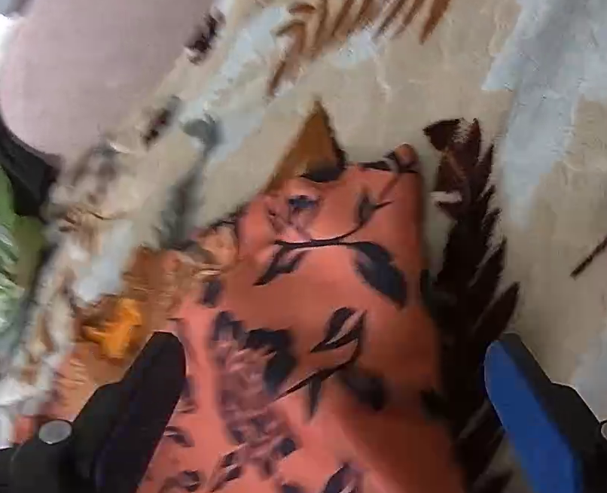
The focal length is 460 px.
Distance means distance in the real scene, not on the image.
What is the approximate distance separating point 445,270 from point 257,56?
0.23 meters

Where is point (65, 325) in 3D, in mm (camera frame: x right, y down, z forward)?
(-258, 89, 450)

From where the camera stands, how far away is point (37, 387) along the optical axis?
1.531 feet

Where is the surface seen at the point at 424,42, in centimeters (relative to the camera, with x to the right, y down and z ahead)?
(6.0, -10.2, 21.0)

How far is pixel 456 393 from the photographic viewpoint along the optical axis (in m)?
0.16

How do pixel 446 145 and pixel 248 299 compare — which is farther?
pixel 248 299

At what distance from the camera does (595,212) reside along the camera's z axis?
0.14m

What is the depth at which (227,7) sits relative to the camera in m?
0.36

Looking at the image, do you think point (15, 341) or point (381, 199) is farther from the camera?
point (15, 341)

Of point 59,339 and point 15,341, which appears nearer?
point 59,339

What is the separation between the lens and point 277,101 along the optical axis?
0.29 m

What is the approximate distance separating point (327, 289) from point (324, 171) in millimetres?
72

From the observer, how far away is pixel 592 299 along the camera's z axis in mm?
132

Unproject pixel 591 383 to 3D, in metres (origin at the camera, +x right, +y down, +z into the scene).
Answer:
(0.092, 0.047, 0.125)

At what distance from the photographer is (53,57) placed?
1.424 feet

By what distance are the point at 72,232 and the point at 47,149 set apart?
0.360 feet

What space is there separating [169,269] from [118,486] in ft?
0.80

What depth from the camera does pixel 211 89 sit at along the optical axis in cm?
35.7

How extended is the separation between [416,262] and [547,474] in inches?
4.06

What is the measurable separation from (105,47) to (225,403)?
384mm

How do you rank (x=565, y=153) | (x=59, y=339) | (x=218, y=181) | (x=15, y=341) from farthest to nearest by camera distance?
(x=15, y=341) → (x=59, y=339) → (x=218, y=181) → (x=565, y=153)

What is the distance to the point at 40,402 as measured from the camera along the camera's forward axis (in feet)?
1.56

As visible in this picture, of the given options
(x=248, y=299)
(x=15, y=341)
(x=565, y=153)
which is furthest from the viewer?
(x=15, y=341)
